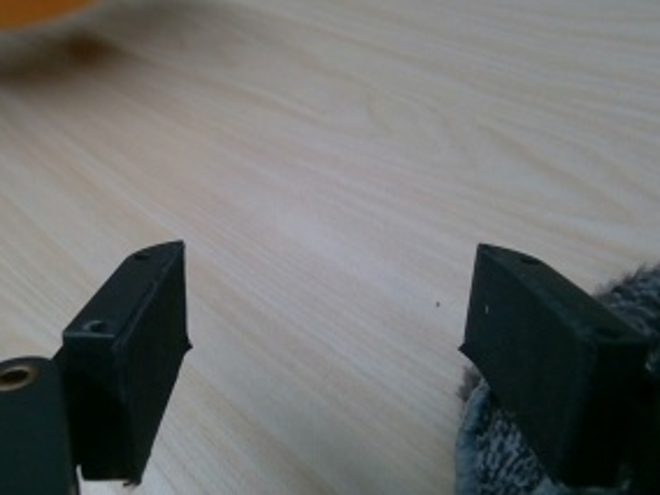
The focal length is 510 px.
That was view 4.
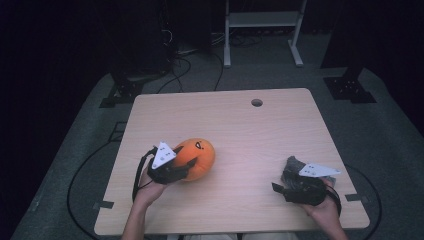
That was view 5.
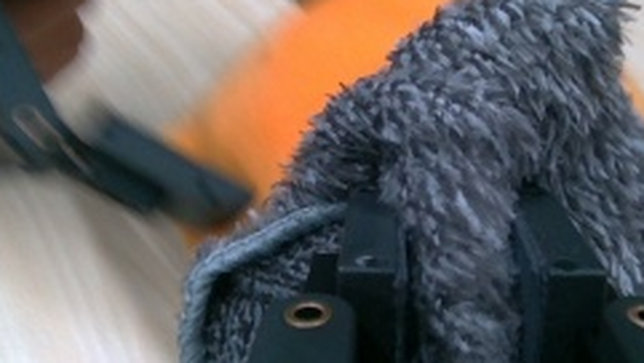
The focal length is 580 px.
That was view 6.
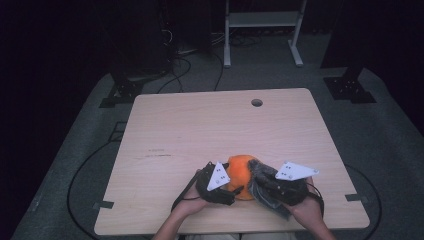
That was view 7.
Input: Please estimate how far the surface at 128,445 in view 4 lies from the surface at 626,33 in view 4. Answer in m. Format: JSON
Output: {"value_m": 0.26}
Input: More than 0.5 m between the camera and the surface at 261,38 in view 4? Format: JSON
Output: {"value": false}
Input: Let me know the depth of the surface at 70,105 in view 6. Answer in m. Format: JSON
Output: {"value_m": 0.28}
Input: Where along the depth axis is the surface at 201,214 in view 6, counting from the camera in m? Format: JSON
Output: {"value_m": 0.12}
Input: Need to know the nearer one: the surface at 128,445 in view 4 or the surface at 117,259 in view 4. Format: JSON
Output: {"value": "surface at 128,445 in view 4"}
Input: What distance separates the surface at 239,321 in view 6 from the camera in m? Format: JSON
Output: {"value_m": 0.10}
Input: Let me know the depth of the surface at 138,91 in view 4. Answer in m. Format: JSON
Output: {"value_m": 0.25}
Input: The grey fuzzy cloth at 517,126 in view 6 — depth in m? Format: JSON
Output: {"value_m": 0.08}
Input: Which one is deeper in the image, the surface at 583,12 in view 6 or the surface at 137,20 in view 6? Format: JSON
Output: {"value": "surface at 137,20 in view 6"}
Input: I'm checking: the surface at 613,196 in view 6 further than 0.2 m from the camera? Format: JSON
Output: {"value": false}
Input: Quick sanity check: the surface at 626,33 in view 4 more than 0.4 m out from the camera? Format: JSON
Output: {"value": false}
